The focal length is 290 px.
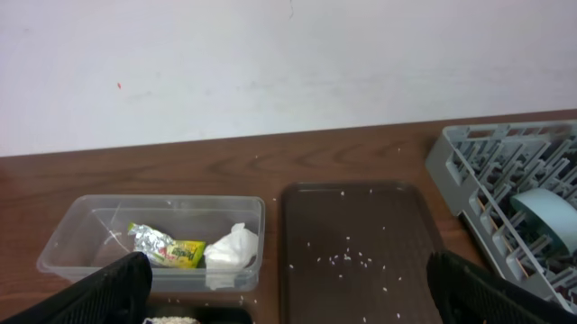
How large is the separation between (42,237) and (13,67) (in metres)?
0.324

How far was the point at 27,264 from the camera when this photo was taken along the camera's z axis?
506 mm

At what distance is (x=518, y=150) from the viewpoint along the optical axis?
664mm

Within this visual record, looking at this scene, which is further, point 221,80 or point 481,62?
point 481,62

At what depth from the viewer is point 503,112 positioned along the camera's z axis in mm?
818

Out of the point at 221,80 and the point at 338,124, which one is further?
the point at 338,124

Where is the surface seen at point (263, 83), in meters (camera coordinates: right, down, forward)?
(-0.060, -0.175, 0.648)

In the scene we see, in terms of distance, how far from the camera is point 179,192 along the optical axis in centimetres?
62.1

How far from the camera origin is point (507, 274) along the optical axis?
1.521 ft

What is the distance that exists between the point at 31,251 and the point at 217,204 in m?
0.355

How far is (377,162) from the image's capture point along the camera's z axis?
69.0cm

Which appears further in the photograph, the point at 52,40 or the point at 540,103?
the point at 540,103

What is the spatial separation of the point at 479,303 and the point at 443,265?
1.7 cm

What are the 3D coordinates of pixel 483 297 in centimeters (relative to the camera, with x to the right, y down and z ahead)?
(4.7, 3.3, 7.0)

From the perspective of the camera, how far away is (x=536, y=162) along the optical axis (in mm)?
625

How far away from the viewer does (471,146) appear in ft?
2.167

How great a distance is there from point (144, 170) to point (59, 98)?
22.2cm

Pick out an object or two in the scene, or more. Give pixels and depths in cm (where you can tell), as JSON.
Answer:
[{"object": "white tissue", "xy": [231, 250], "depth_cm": 49.9}, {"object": "large brown serving tray", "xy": [361, 216], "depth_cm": 58.2}, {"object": "clear tub", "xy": [90, 229]}, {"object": "yellow-green wrapper", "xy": [169, 248], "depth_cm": 51.6}]
